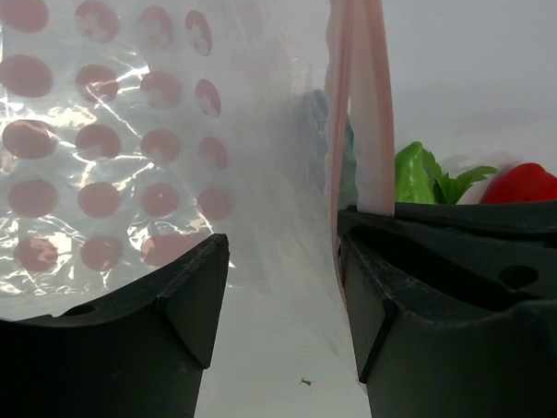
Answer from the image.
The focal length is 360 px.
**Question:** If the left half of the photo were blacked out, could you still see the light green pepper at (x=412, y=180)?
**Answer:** yes

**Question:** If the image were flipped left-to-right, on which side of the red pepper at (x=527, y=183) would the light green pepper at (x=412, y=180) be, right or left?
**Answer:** right

